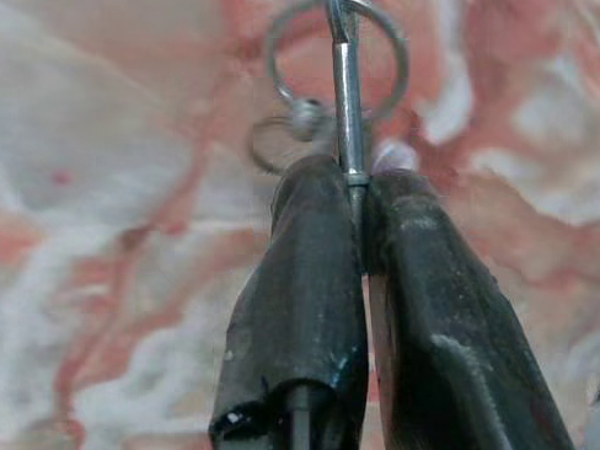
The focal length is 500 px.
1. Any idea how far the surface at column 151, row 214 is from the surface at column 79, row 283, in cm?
3.5 centimeters.
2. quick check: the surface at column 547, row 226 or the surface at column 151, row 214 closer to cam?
The surface at column 151, row 214.
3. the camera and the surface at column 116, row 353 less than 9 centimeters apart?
No.
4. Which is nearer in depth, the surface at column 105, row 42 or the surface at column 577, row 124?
The surface at column 105, row 42.
